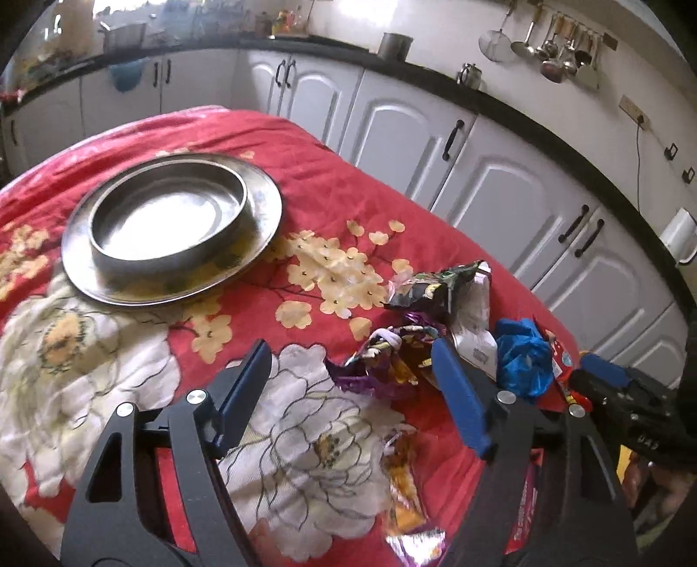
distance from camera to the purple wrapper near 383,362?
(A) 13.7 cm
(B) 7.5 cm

(A)

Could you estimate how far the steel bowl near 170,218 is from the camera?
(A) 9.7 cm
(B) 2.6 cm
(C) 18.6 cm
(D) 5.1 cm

(C)

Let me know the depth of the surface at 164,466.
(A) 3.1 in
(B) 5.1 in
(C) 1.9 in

(A)

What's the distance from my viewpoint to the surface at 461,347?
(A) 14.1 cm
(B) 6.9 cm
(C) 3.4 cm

(A)

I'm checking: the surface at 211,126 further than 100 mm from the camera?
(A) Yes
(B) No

(A)

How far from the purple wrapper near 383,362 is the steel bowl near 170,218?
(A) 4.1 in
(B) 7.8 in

(B)

